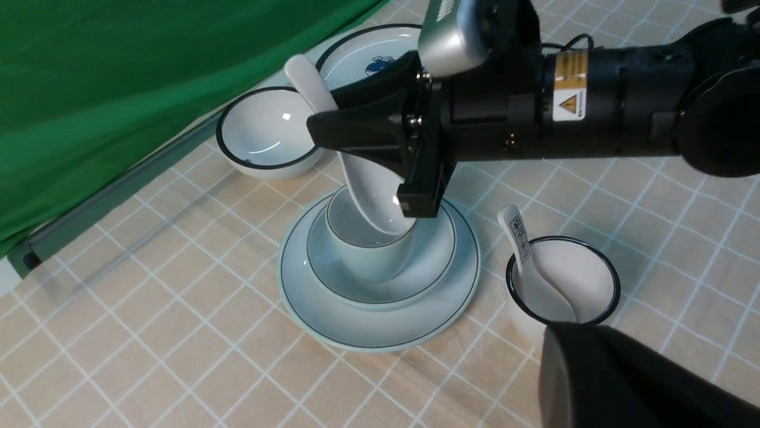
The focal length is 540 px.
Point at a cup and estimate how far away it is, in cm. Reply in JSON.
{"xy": [376, 251], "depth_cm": 39.8}
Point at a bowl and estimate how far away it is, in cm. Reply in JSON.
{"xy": [268, 147], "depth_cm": 56.3}
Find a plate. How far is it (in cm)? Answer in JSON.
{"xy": [360, 330], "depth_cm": 44.1}
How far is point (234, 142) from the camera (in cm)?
54.4
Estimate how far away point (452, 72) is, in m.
0.241
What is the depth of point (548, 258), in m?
0.412
